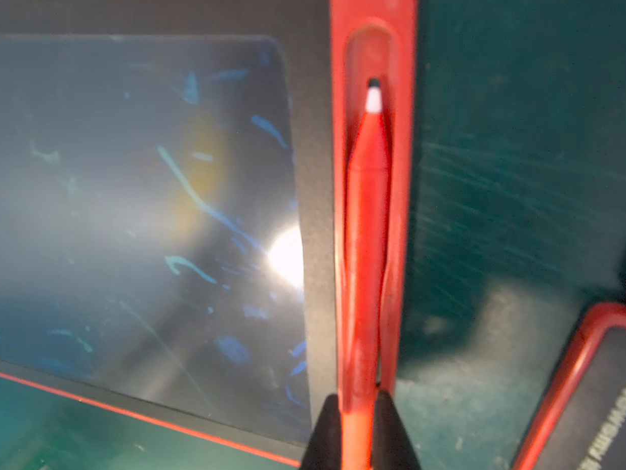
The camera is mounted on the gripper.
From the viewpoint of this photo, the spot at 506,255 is 0.07 m away.
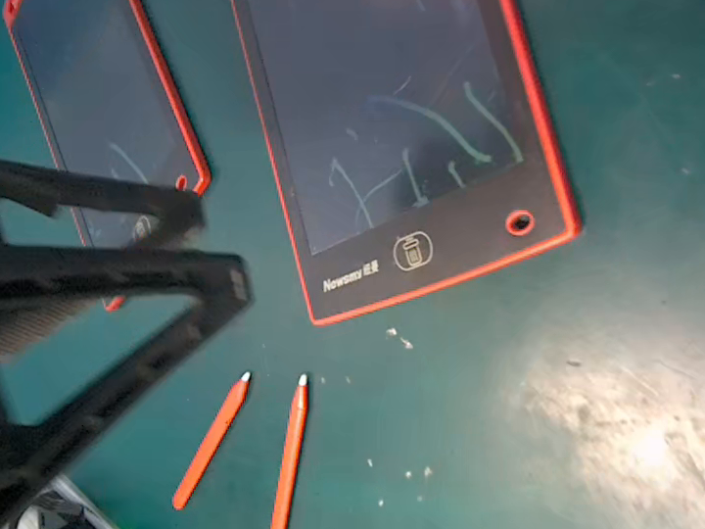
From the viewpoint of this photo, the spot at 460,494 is 0.26 m away.
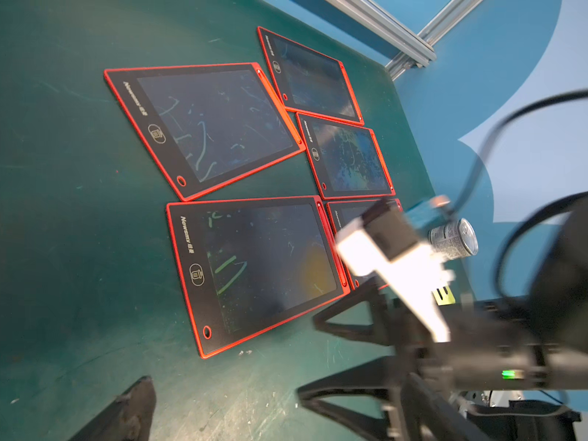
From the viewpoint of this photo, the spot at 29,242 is 0.17 m away.
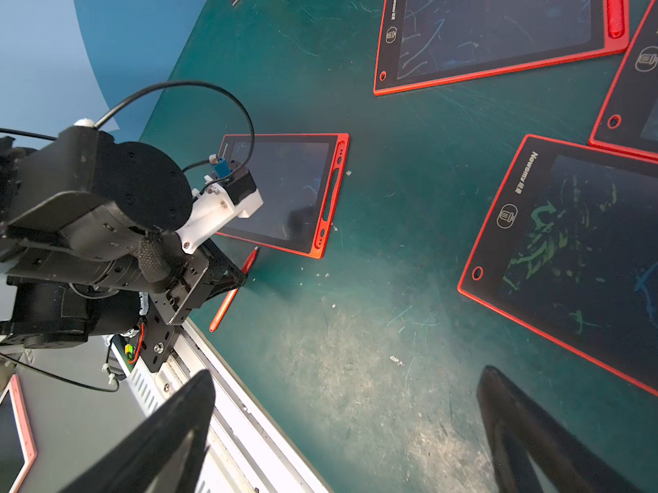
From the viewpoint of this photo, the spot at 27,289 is 0.32 m away.
